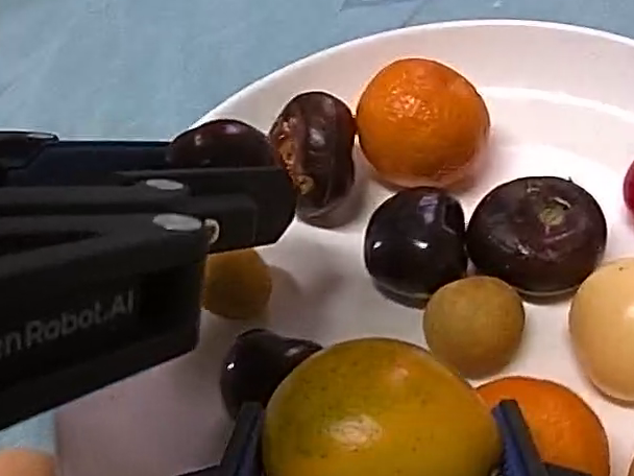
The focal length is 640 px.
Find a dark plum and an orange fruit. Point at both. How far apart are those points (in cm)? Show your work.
Dark plum: at (419, 232), depth ~ 19.0 cm
Orange fruit: at (424, 123), depth ~ 20.4 cm
Difference in the image plane ~ 3.6 cm
Depth difference = 20.4 - 19.0 = 1.4 cm
Total distance = sqrt(difference in the image plane**2 + depth difference**2) = sqrt(3.6**2 + 1.4**2) = 3.9 cm
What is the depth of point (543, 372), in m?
0.184
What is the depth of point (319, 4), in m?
0.330
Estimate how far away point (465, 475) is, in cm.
9.7
